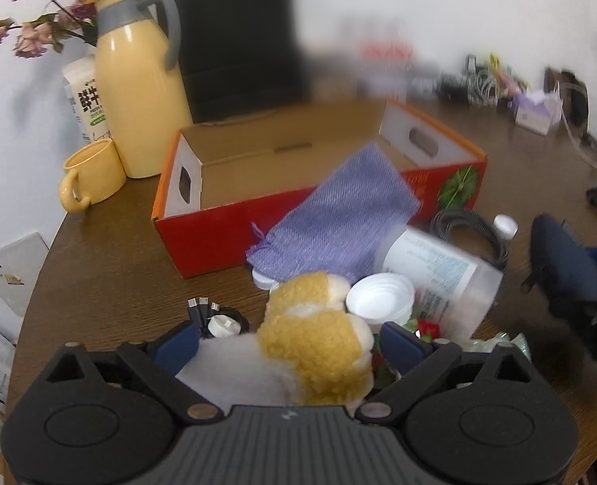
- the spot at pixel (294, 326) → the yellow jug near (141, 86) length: 40.0 cm.
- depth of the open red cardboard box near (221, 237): 23.6 cm.
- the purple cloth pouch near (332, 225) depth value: 24.7 cm.
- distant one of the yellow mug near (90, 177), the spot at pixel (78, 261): The yellow mug near (90, 177).
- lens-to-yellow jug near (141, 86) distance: 33.7 cm.
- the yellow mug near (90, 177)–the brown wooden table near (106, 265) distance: 17.6 cm.
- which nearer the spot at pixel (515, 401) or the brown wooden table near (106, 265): The spot at pixel (515, 401).
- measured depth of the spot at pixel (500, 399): 5.3 cm.
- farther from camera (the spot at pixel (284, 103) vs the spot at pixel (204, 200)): The spot at pixel (284, 103).
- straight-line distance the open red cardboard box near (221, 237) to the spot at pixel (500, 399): 21.9 cm.
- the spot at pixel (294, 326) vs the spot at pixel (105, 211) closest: The spot at pixel (294, 326).
